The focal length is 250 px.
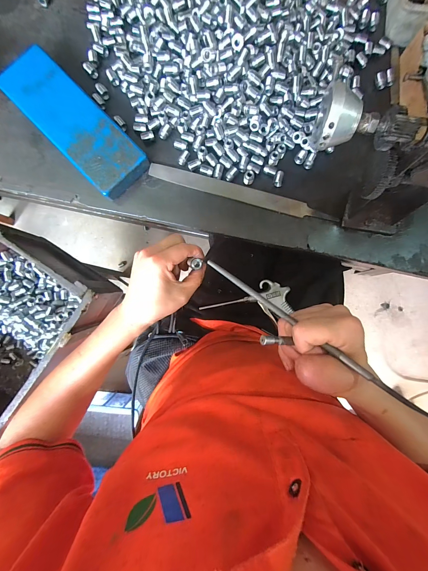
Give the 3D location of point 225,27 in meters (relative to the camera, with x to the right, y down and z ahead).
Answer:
(0.017, -0.368, 0.349)

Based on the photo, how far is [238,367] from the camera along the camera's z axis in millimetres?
333

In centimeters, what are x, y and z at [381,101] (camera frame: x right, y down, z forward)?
(27.8, -30.6, 40.3)

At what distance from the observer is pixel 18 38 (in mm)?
407

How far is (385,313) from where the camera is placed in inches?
38.11

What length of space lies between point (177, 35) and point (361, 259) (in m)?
0.44

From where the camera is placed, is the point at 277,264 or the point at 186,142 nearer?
the point at 186,142

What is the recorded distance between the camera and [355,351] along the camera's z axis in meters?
0.20

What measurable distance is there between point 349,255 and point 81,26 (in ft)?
1.90

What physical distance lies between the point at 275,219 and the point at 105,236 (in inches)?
32.12

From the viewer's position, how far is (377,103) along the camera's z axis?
406 mm

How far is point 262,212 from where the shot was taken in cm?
39.0

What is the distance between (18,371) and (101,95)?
0.59 meters

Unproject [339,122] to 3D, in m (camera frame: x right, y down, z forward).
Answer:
(0.110, -0.142, 0.212)

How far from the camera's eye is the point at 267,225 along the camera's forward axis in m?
0.39

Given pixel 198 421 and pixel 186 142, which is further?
pixel 186 142

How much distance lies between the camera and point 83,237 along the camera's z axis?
1003 millimetres

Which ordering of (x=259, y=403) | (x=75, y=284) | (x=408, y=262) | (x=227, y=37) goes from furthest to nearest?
1. (x=75, y=284)
2. (x=408, y=262)
3. (x=227, y=37)
4. (x=259, y=403)

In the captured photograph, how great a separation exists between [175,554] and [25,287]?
0.56 meters

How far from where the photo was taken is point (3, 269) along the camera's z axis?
51.6 centimetres

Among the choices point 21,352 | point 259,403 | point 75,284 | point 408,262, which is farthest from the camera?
point 21,352

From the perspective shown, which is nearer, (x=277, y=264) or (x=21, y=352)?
(x=277, y=264)

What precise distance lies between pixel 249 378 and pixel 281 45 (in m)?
0.46
